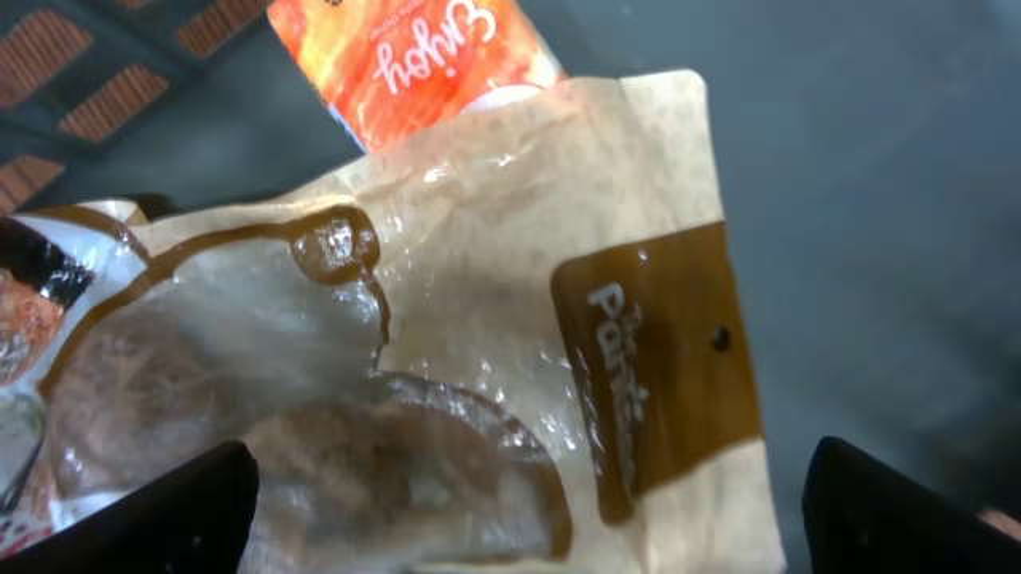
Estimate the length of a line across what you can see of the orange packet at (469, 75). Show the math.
Real size ≈ 6.4 cm
Edge pixels: (307, 75), (562, 75)
Apparent size = 562 - 307 = 255 px
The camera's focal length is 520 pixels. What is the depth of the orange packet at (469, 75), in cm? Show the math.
Distance = focal length · real size / apparent size = 520 · 6.4 / 255 = 13.1 cm
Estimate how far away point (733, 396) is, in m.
0.155
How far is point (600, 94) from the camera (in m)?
0.131
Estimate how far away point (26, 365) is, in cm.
13.0
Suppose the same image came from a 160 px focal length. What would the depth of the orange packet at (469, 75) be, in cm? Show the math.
Distance = focal length · real size / apparent size = 160 · 6.4 / 255 = 4.0 cm
